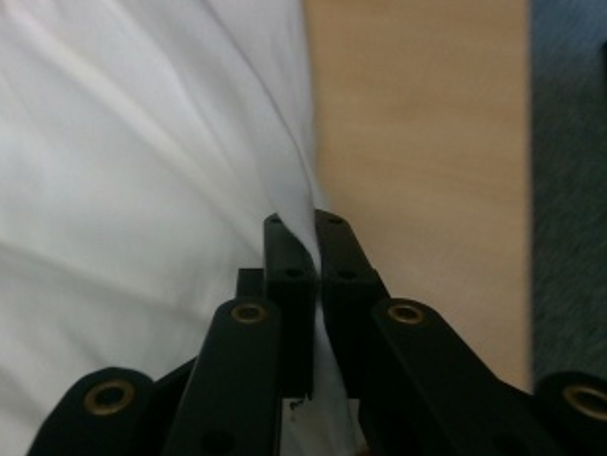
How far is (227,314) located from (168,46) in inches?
5.00

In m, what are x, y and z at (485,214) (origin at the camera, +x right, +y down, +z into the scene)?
(0.063, -0.005, 0.156)

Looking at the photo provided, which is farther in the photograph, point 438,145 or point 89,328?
point 438,145

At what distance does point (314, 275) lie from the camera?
3.25 inches

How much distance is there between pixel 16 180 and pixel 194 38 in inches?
3.25

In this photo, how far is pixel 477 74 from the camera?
0.186 m

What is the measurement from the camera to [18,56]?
0.154 meters

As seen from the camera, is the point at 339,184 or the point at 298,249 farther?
the point at 339,184

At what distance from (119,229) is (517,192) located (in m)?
0.138

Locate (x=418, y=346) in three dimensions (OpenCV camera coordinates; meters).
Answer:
(0.017, 0.017, 0.065)

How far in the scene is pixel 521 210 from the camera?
0.159m

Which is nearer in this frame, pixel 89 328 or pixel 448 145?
pixel 89 328

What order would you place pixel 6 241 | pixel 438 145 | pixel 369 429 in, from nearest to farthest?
pixel 369 429
pixel 6 241
pixel 438 145

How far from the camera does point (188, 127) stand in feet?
0.467

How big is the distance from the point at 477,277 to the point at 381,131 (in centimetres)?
6.3

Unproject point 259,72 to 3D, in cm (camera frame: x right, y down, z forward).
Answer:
(-1.7, -6.0, 16.3)

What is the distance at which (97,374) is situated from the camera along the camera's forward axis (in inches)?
2.32

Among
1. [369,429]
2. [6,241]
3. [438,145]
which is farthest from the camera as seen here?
[438,145]

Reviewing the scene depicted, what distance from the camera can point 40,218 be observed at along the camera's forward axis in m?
0.124

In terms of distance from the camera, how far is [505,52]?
19.5cm

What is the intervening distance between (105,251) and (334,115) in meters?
0.098

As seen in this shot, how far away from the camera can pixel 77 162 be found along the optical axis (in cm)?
13.5
